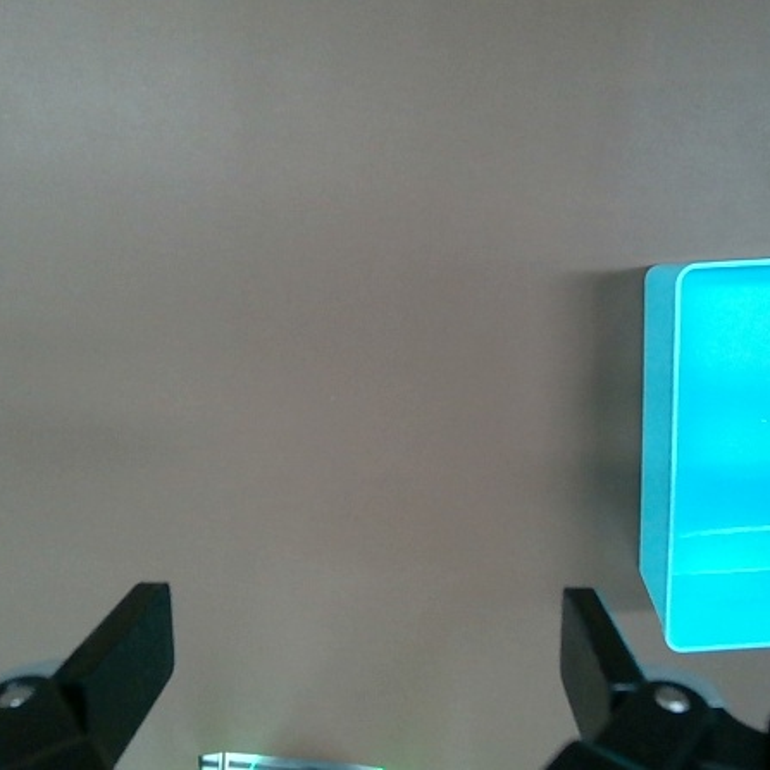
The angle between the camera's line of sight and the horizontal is 74°.
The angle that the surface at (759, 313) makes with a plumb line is 90°.
